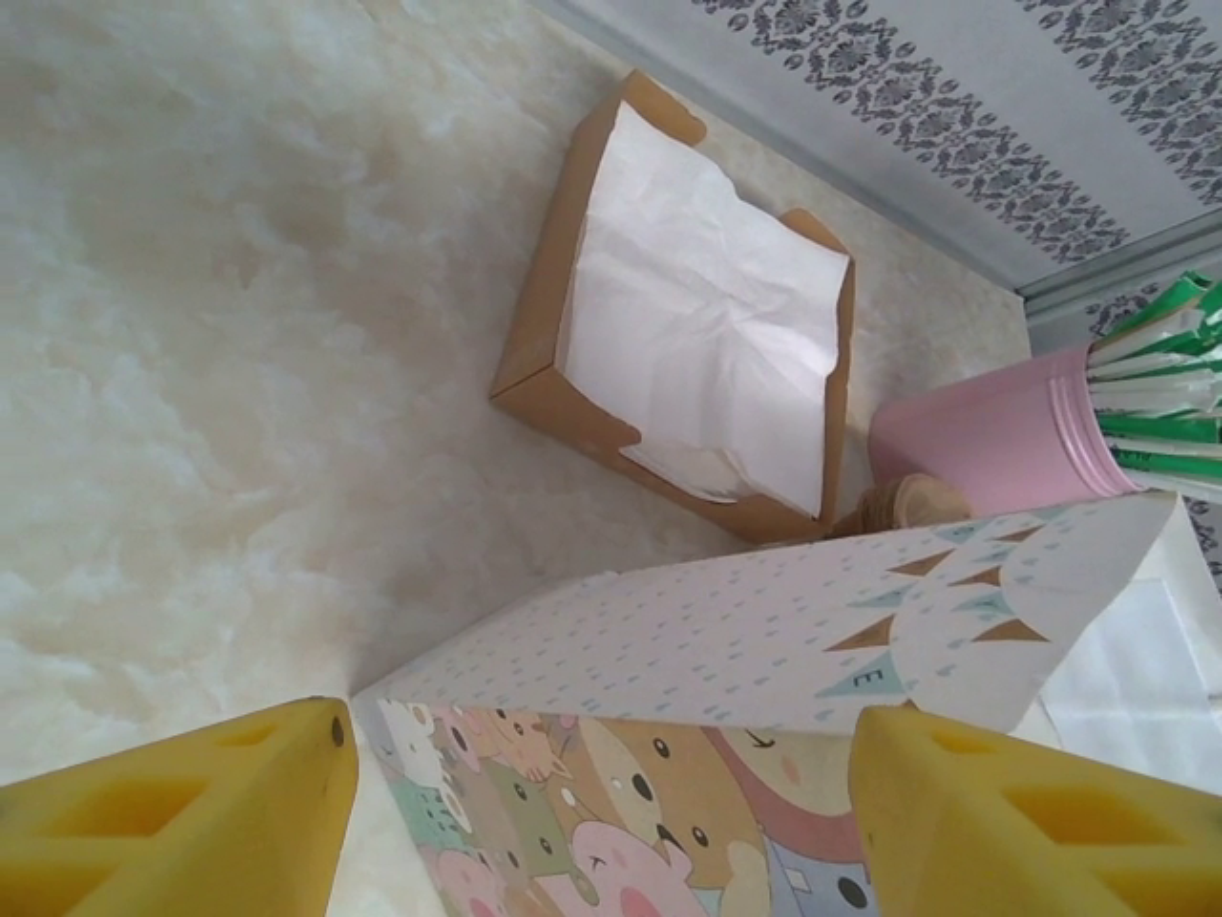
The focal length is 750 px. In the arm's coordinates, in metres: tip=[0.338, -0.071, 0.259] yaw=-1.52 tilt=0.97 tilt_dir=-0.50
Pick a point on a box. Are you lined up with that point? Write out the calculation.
Box: at (531, 390)
Going straight down, the gripper lands at: (200, 720)
Gap right in the image ≈ 0.116 m
Gap up in the image ≈ 0.152 m
Image right, in the arm's axes = (cos(yaw), sin(yaw)) = (cos(-1.52), sin(-1.52)) = (0.051, -0.999)
Image up, in the arm's axes = (-sin(yaw), cos(yaw)) = (0.999, 0.051)
Move = gap right × image right + gap up × image up = 0.116 × (0.051, -0.999) + 0.152 × (0.999, 0.051) = (0.158, -0.108) m
New position = tip + move = (0.338, -0.071) + (0.158, -0.108) = (0.496, -0.179) m
Distance to move = √(0.158² + (-0.108)²) = 0.191 m
Lined up (within 0.02 m)? 0.191 ≥ 0.02, so no
